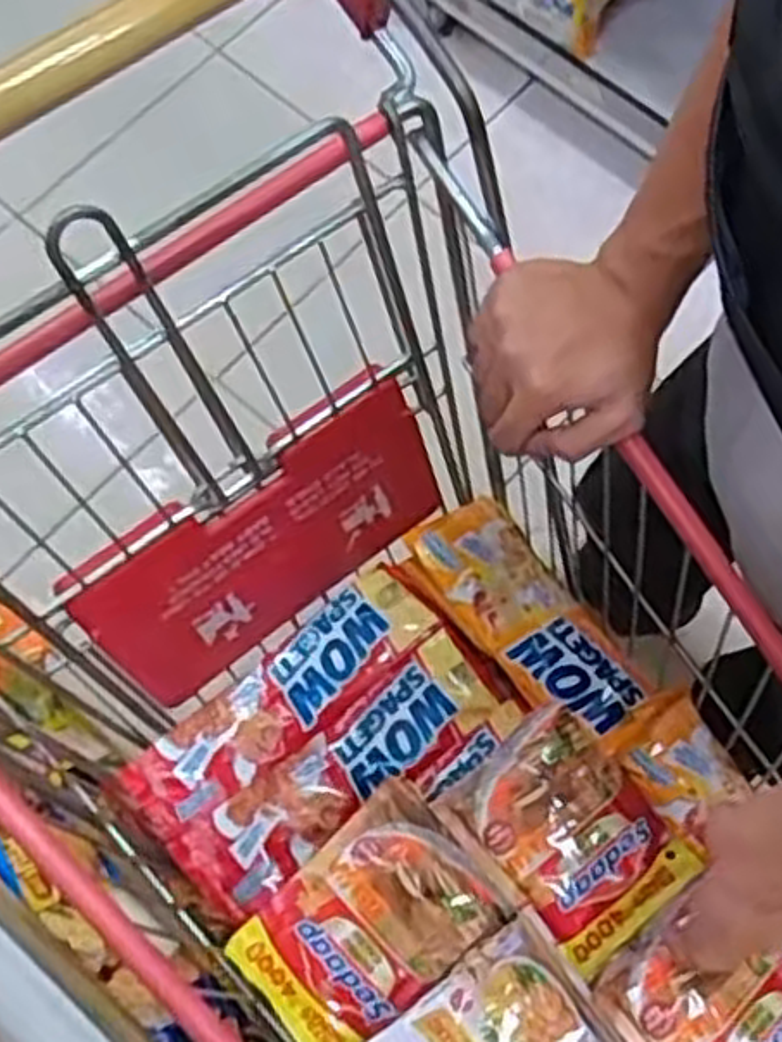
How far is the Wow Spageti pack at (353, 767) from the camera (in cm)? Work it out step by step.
Edges: (191, 883), (486, 670)
Real span ≈ 26.4 cm
Span in pixels = √((486 - 191)² + (883 - 670)²) = 364 px
Focal length ≈ 1100 px
Distance = focal length × real span / span in pixels = 1100 × 26.4 / 364 = 79.8 cm
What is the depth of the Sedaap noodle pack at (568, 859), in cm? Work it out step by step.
Edges: (493, 750), (650, 920)
Real span ≈ 14.8 cm
Span in pixels = √((650 - 493)² + (920 - 750)²) = 231 px
Distance = focal length × real span / span in pixels = 1100 × 14.8 / 231 = 70.5 cm
